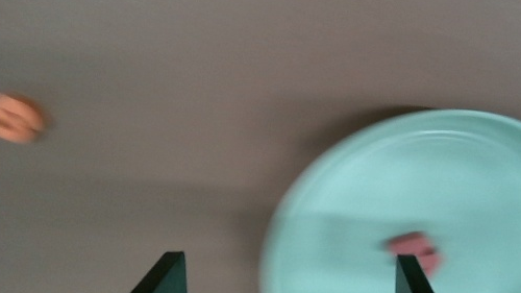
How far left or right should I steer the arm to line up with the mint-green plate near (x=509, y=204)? About 128 mm to the right, I think.
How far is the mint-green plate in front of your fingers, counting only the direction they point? About 83 mm along the axis.
